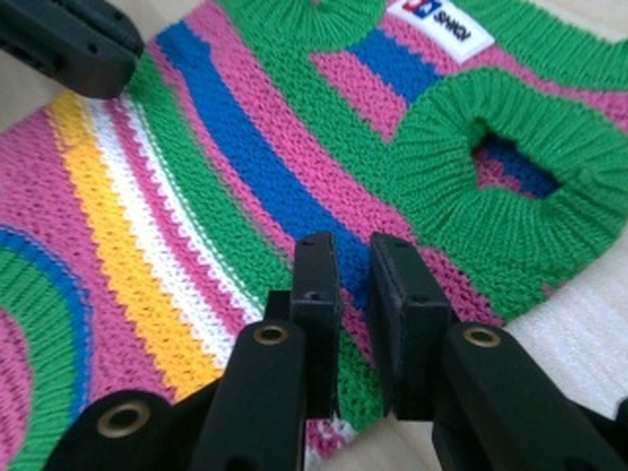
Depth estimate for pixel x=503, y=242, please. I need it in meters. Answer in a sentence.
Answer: The estimated depth of pixel x=503, y=242 from the camera is 0.112 m.
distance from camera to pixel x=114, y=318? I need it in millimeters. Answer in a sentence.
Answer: Pixel x=114, y=318 appears at a camera distance of 129 mm.
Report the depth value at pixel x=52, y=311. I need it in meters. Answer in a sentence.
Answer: The z-distance from the camera to pixel x=52, y=311 is 0.135 m.
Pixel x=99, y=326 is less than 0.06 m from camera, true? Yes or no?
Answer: No
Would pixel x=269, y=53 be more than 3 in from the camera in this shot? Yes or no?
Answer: Yes
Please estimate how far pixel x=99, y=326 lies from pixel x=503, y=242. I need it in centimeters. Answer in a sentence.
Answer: The distance of pixel x=99, y=326 from pixel x=503, y=242 is about 11.9 cm.
